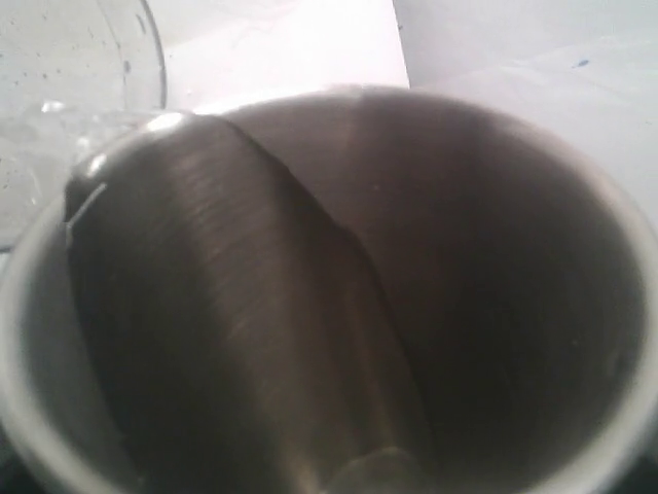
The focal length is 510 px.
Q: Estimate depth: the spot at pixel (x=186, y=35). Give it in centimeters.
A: 31.8 cm
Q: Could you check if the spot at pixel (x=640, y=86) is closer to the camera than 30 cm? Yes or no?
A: no
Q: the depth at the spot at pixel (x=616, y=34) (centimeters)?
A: 47.8 cm
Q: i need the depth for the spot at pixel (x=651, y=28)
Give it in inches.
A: 18.1 in
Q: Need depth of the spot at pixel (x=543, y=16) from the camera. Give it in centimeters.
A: 50.7 cm
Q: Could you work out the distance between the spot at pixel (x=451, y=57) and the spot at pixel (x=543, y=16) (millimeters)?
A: 101 mm
